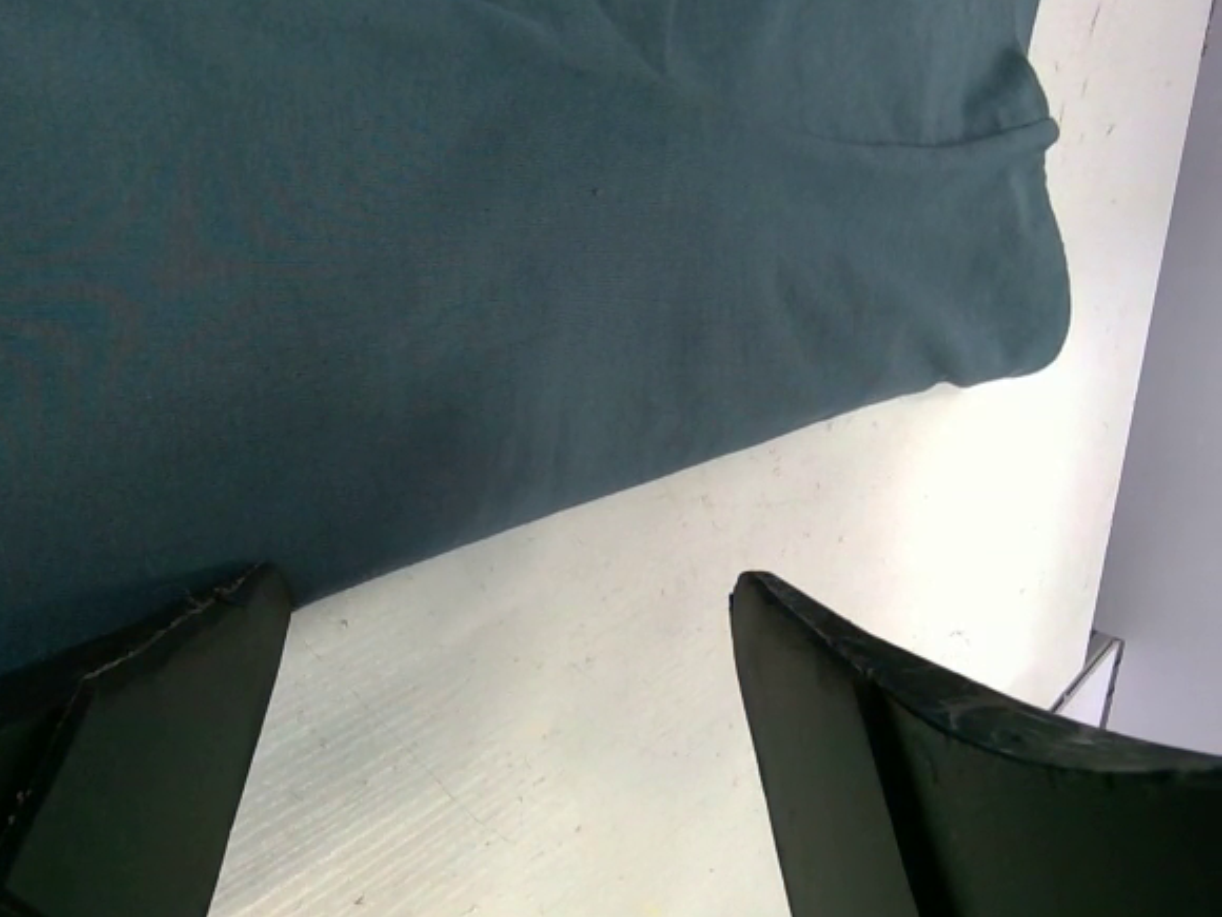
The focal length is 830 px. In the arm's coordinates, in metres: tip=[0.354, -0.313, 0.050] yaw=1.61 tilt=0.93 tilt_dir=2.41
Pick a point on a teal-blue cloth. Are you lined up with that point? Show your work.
Teal-blue cloth: pixel (333, 281)
Going straight down, the gripper lands at: (410, 549)
Gap right in the picture ≈ -0.014 m
Gap up in the picture ≈ 0.054 m
Picture right, in the arm's axes = (cos(yaw), sin(yaw)) = (cos(1.61), sin(1.61)) = (-0.039, 0.999)
Picture up, in the arm's axes = (-sin(yaw), cos(yaw)) = (-0.999, -0.039)
Move = gap right · picture right + gap up · picture up = -0.014 · (-0.039, 0.999) + 0.054 · (-0.999, -0.039) = (-0.053, -0.016) m
New position = tip + move = (0.354, -0.313) + (-0.053, -0.016) = (0.301, -0.329) m
Length of the move = √((-0.053)² + (-0.016)²) = 0.055 m
Lined up (within 0.02 m)? 0.055 ≥ 0.02, so no
